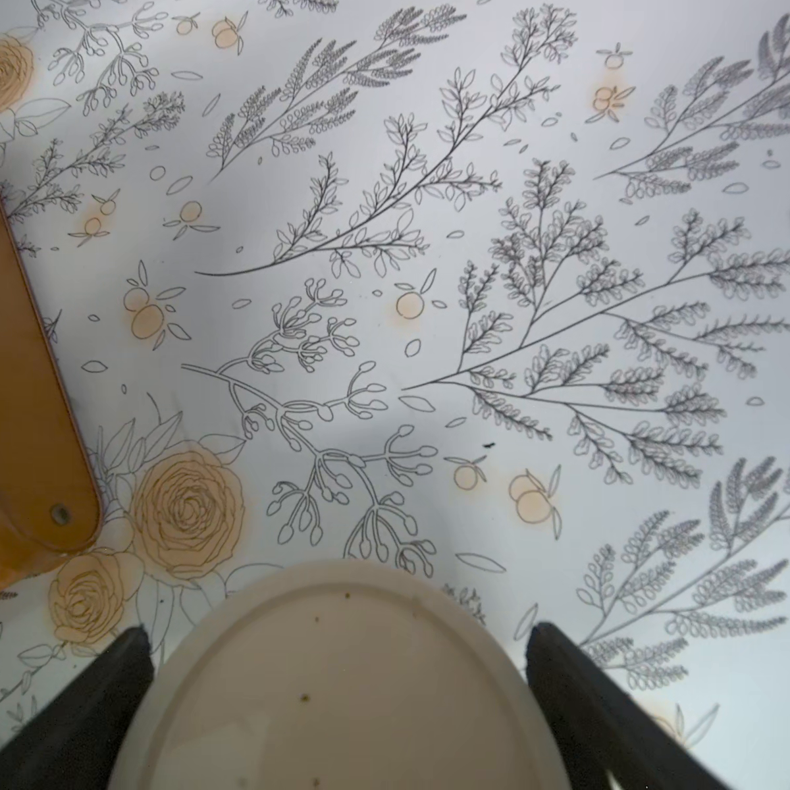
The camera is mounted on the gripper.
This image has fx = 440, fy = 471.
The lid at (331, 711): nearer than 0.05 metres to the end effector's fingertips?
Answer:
Yes.
